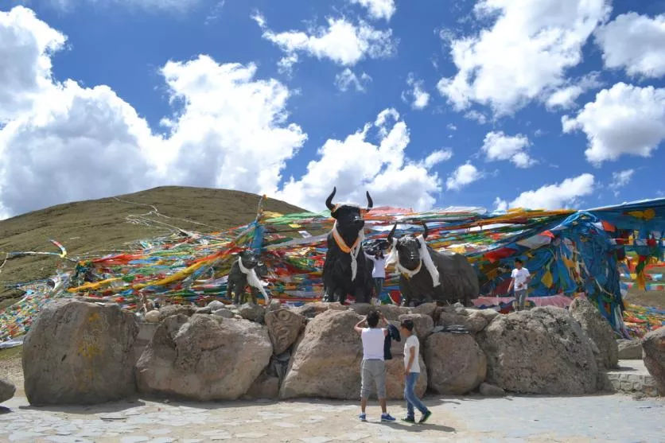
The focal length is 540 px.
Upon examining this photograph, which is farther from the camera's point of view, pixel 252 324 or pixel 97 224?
pixel 97 224

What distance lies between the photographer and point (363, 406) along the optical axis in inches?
244

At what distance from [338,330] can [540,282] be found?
27.0 feet

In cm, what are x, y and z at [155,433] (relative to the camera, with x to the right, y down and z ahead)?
(-184, 220, 559)

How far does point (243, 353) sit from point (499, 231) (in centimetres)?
923

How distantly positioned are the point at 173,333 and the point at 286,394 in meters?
1.99

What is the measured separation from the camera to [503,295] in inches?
563

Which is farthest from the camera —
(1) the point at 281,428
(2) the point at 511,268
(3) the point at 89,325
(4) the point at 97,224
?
(4) the point at 97,224

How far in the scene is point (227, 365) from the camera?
308 inches

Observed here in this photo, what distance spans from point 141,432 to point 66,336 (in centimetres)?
261

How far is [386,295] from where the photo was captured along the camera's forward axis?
14.8 m

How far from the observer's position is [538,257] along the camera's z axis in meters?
14.4

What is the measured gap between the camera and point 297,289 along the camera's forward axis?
49.9ft

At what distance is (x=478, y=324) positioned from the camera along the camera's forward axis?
8.64 m

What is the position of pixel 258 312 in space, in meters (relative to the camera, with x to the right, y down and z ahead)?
(-1.21, 1.50, 8.84)

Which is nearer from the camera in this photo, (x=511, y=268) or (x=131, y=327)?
(x=131, y=327)

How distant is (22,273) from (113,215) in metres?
20.3

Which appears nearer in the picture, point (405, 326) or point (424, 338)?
point (405, 326)

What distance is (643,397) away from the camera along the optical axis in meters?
7.46

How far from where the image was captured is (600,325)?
9531mm

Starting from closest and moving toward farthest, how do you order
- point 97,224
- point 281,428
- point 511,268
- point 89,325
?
point 281,428, point 89,325, point 511,268, point 97,224

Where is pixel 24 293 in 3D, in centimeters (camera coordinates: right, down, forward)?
(-1315, 309, 2294)

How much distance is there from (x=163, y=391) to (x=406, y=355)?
379cm
